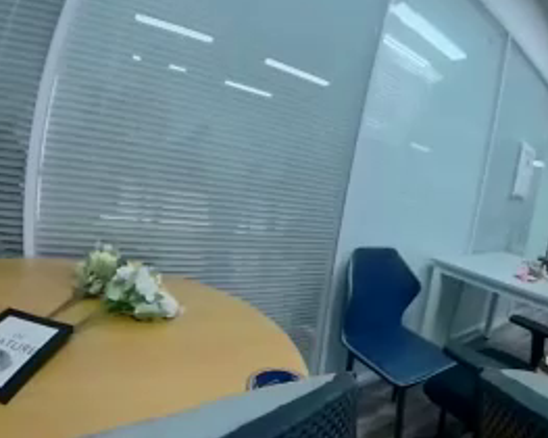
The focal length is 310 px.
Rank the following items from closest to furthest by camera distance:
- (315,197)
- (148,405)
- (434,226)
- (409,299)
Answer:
(148,405), (315,197), (409,299), (434,226)

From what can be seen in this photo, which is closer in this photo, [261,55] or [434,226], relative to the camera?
[261,55]

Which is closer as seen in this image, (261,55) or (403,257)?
(261,55)

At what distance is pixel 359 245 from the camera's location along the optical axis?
141.1cm

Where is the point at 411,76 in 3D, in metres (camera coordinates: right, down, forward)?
(0.616, -0.707, 1.338)

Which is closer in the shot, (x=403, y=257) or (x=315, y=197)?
(x=315, y=197)

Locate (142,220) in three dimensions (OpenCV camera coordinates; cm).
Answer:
(-41.4, 0.3, 104.8)

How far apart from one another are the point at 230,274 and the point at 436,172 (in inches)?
46.10

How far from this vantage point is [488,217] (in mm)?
1856

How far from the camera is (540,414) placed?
0.045 metres

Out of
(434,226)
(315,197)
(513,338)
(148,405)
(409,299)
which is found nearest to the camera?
(148,405)

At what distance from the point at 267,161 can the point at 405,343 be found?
3.221 ft

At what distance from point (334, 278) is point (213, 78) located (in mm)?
927

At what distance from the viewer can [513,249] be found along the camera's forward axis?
2.141 metres

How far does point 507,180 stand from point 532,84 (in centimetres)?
89.9

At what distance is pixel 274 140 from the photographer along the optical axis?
45.86 inches

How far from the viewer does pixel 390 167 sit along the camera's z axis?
4.578ft

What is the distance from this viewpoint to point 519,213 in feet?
6.829

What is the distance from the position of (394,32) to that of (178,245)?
1264 millimetres

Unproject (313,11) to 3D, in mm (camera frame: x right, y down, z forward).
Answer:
(97, -793, 1101)

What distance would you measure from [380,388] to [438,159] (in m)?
1.336

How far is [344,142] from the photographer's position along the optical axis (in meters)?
1.282

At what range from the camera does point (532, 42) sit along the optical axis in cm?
171.2
